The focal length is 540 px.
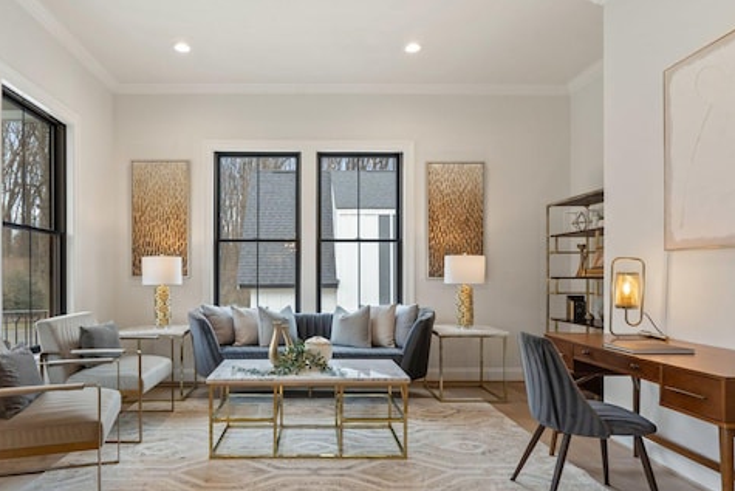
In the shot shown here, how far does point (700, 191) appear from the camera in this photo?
3.13 m

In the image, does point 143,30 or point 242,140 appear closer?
point 143,30

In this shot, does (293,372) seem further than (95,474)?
Yes

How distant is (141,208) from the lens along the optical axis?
542 centimetres

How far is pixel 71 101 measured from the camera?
4.50m

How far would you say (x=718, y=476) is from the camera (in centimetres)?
299

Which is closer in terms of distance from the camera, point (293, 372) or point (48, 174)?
point (293, 372)

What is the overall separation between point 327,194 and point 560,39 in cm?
255

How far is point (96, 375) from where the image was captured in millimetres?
3515

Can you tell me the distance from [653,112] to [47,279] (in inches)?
182

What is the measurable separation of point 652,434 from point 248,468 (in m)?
2.21

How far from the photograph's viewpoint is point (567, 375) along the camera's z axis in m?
2.56

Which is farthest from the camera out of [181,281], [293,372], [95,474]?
[181,281]

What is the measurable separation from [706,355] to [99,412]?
114 inches

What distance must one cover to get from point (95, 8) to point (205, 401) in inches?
129

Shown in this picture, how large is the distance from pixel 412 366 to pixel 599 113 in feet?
9.85

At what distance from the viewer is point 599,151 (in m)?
5.44

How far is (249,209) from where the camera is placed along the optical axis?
568cm

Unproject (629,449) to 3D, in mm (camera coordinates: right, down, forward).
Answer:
(1721, 1361, 3671)

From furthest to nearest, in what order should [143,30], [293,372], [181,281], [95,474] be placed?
1. [181,281]
2. [143,30]
3. [293,372]
4. [95,474]

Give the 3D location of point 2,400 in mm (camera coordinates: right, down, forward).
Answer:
(-1778, 751, 2423)

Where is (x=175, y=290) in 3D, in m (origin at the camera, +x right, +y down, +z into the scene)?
(-2.01, 0.47, 5.44)

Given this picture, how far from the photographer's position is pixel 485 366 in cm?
567
